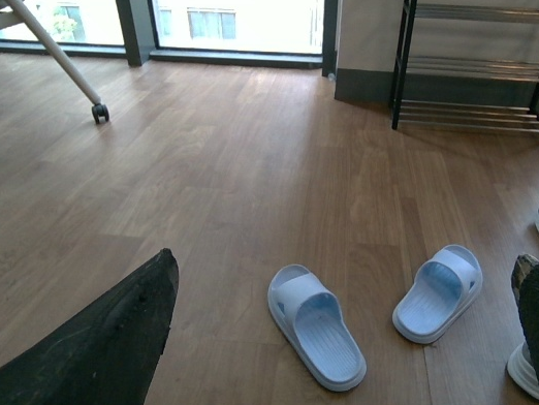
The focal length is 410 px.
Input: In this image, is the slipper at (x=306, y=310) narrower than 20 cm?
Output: Yes.
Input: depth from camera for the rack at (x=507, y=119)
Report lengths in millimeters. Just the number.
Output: 1313
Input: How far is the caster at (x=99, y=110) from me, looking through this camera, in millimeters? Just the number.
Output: 1343
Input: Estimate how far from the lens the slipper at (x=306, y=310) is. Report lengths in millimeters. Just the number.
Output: 663
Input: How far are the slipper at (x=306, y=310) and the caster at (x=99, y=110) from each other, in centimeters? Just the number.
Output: 105.2
